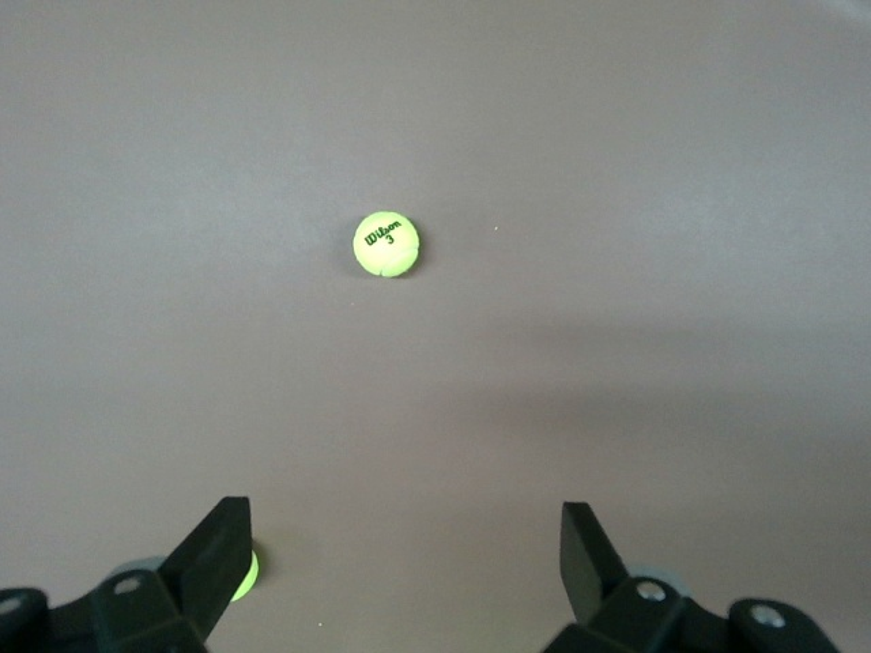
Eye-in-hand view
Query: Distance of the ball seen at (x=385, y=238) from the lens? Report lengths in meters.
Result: The ball seen at (x=385, y=238) sits about 0.535 m away.
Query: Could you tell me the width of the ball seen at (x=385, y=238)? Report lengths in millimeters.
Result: 68 mm, roughly.
